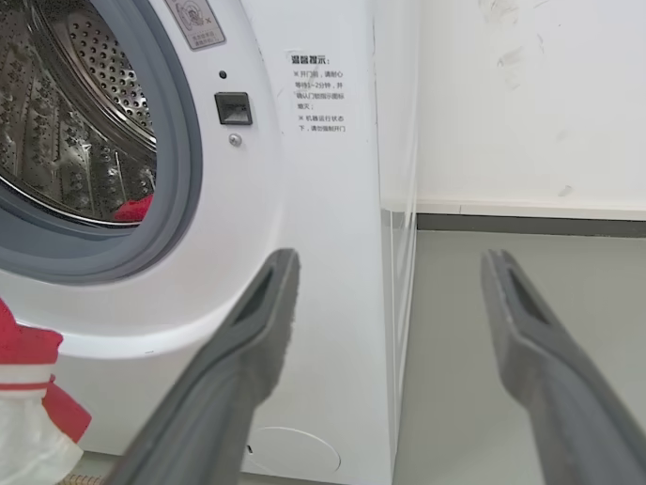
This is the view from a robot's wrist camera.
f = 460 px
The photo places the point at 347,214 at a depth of 32cm.
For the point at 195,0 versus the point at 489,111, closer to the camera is the point at 195,0.
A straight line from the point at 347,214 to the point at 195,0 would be 16cm long.
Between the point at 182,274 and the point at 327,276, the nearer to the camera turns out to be the point at 327,276.
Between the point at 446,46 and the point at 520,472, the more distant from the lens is the point at 446,46.
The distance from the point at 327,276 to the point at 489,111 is 63cm.
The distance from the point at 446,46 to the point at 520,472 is 68cm.
